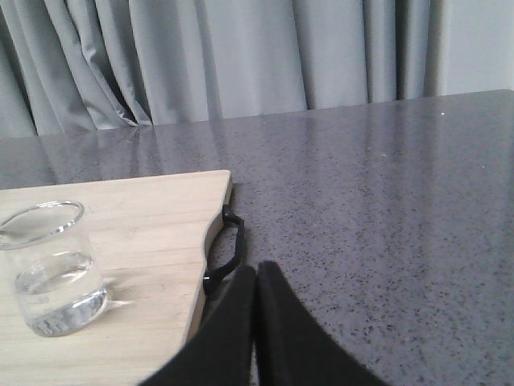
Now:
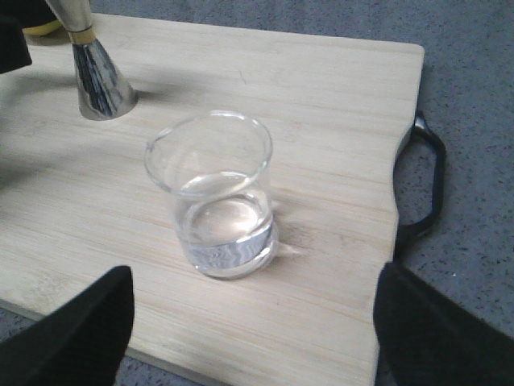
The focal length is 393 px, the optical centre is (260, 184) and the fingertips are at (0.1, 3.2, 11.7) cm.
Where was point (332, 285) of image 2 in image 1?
[152, 314]
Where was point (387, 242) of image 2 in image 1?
[196, 278]
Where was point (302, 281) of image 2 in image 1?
[129, 318]
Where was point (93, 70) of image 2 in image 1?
out of view
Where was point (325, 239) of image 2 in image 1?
[149, 289]
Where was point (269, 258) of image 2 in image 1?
[103, 312]
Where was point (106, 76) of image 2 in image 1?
out of view
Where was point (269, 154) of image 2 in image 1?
[78, 216]
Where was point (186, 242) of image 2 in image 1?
[27, 310]
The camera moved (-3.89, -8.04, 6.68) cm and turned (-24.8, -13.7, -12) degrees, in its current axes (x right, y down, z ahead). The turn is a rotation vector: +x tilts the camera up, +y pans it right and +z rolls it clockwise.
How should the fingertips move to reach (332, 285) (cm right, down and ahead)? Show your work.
Same point in image 1: (152, 314)
Lens distortion: small
Without the rotation = (152, 314) rotated by (24.8, 13.7, 12) degrees = (246, 124)
Disparity in y = 124 − 285 = -161 px
Pixels from centre = 124 − 184 = -60 px
Depth = (focal length × move down − pixels from centre × move ahead) / disparity = (393 × (-8.04) − (-60) × 6.68) / (-161) = (-3159.72 − (-400.8)) / (-161) = -2758.92 / (-161) = 17.1 cm
Right of the camera = (x − centre x) × depth / focal length = (332 − 260) × 17.1 / 393 = 3.1 cm
Down from the camera = (y − centre y) × depth / focal length = (285 − 184) × 17.1 / 393 = 4.4 cm
From the fingertips = (right, down, depth) − fingertips = (3.1, 4.4, 17.1) − (0.1, 3.2, 11.7) = (3.0, 1.2, 5.4) cm
Between the fingers? no
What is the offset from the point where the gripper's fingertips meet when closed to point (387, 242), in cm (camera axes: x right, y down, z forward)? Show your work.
Same point in image 1: (196, 278)
Lens distortion: small
Without the rotation = (196, 278) rotated by (24.8, 13.7, 12) degrees = (292, 100)
Disparity in y = 100 − 242 = -142 px
Pixels from centre = 100 − 184 = -84 px
Depth = (focal length × move down − pixels from centre × move ahead) / disparity = (393 × (-8.04) − (-84) × 6.68) / (-142) = (-3159.72 − (-561.12)) / (-142) = -2598.6 / (-142) = 18.3 cm
Right of the camera = (x − centre x) × depth / focal length = (387 − 260) × 18.3 / 393 = 5.9 cm
Down from the camera = (y − centre y) × depth / focal length = (242 − 184) × 18.3 / 393 = 2.7 cm
From the fingertips = (right, down, depth) − fingertips = (5.9, 2.7, 18.3) − (0.1, 3.2, 11.7) = (5.8, -0.5, 6.6) cm
Between the fingers? no
